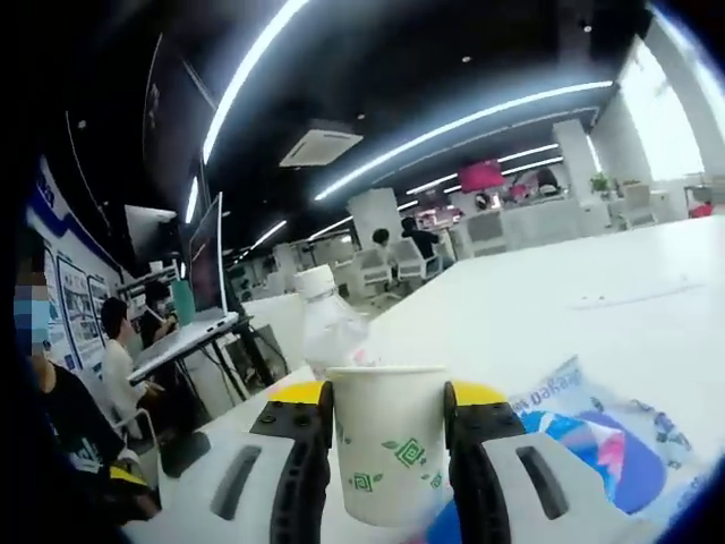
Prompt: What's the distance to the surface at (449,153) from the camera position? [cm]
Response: 494.2

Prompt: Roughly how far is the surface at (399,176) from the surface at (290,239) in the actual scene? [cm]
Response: 298.5

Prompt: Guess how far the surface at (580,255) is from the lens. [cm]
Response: 52.7

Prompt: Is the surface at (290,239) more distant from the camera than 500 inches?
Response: no

